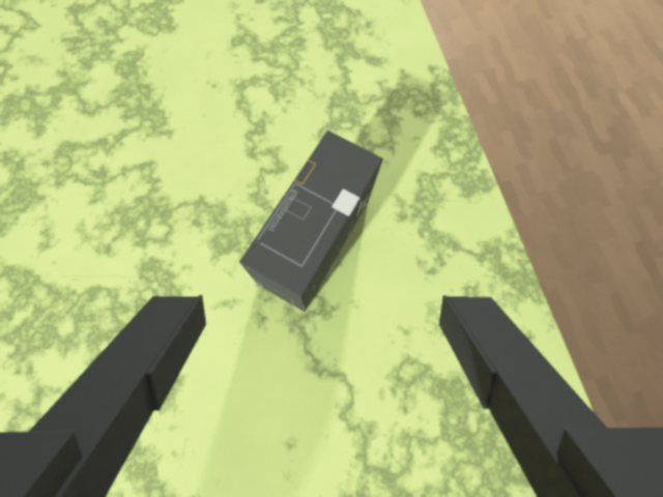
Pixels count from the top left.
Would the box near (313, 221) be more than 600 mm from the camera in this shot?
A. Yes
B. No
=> B
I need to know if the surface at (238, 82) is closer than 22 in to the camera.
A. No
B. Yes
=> B
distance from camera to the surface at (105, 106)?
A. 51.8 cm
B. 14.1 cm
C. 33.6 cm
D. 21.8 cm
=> C
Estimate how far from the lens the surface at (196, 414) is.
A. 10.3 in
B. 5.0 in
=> A
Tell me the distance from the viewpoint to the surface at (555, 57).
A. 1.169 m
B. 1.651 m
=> A
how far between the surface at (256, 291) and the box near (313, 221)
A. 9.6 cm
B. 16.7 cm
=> A
